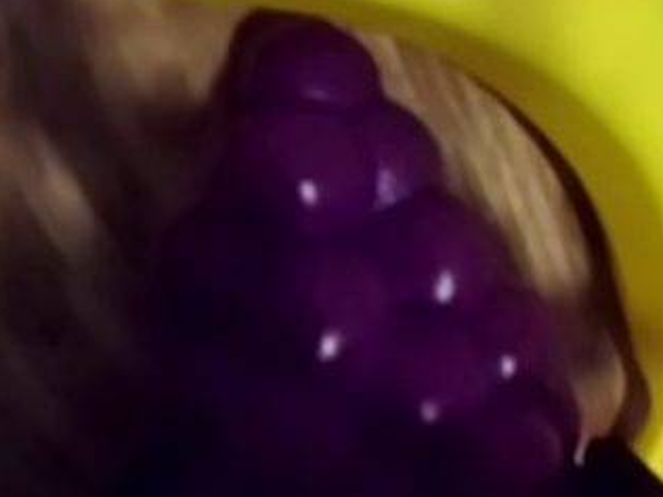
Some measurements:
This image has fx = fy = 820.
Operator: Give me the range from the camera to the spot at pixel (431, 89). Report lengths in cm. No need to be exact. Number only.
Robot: 11
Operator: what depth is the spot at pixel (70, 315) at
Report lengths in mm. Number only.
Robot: 103
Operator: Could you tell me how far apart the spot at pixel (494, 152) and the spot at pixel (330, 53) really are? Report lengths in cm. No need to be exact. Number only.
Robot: 3
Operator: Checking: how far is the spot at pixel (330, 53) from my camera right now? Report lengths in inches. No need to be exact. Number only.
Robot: 4
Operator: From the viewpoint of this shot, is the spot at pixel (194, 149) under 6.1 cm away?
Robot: nope
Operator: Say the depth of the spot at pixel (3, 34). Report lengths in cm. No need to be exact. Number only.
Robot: 9
